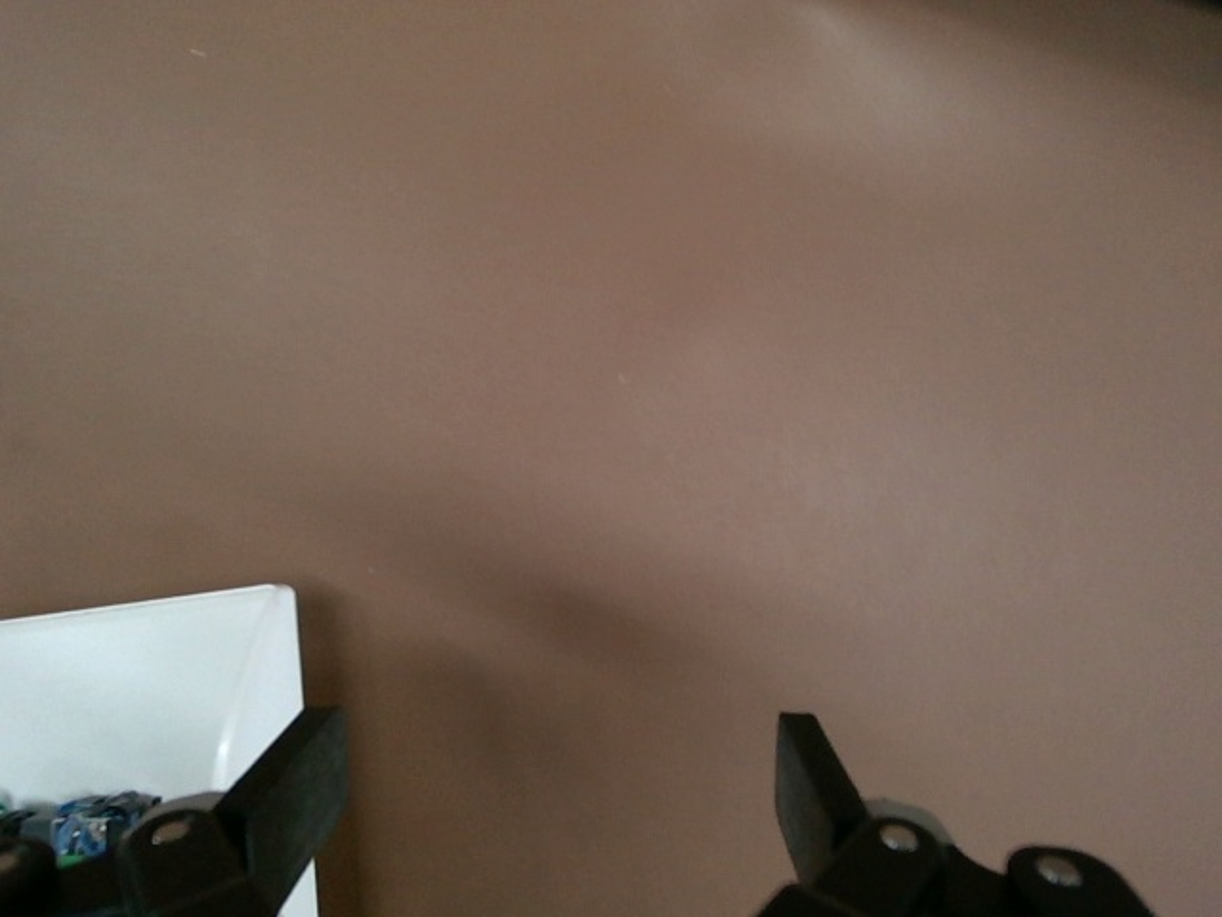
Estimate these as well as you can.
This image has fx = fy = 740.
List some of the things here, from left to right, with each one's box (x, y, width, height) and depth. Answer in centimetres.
1. white plastic bin: [0, 585, 304, 219], 33.5 cm
2. blue wrapped candy: [50, 791, 110, 71], 32.0 cm

